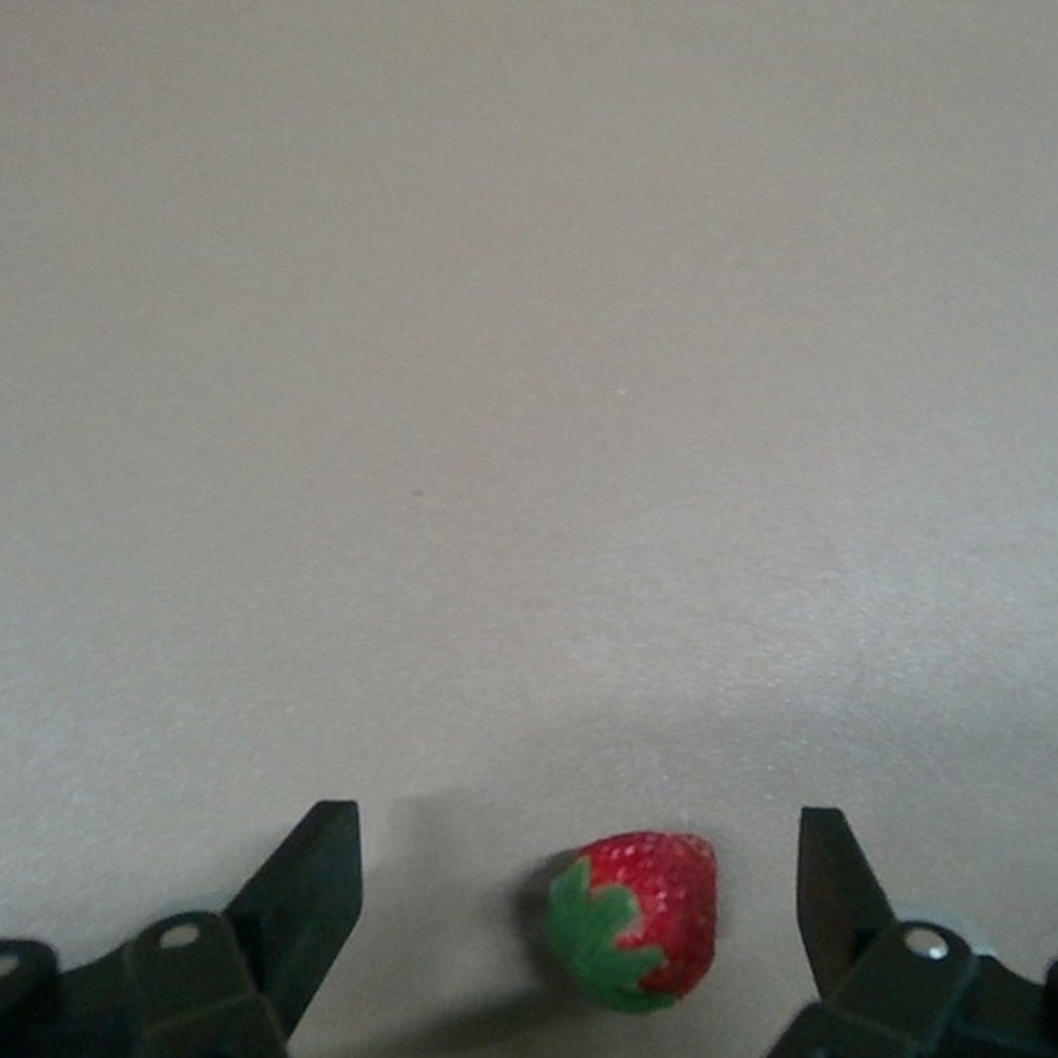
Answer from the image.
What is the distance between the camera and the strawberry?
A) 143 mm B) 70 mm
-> A
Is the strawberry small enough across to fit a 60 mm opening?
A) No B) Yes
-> B
